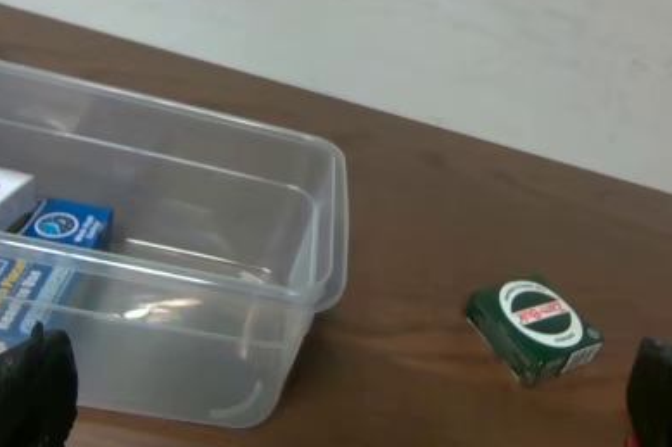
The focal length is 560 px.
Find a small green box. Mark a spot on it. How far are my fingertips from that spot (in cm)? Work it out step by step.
Where the fingertips would meet: at (349, 380), depth ≈ 9.5 cm
Small green box: at (546, 342), depth ≈ 33.4 cm
Ahead = object depth − fingertip depth = 33.4 − 9.5 = 23.9 cm
Right of the fingertips ≈ 11.7 cm
Down from the fingertips ≈ 6.5 cm
Straight-line distance = √(ahead² + right² + down²) = √(23.9² + 11.7² + 6.5²) = 27.4 cm
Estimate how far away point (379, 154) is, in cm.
53.5
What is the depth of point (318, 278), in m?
0.226
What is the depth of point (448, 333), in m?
0.354
